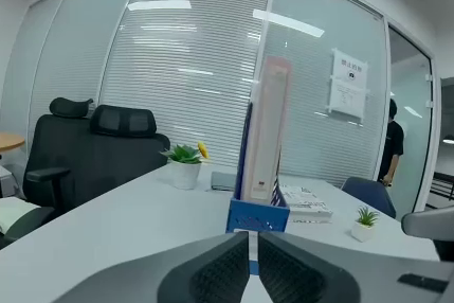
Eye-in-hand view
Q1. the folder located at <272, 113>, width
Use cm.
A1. Roughly 4.3 cm.

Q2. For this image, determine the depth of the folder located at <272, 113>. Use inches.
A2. Roughly 7.6 in.

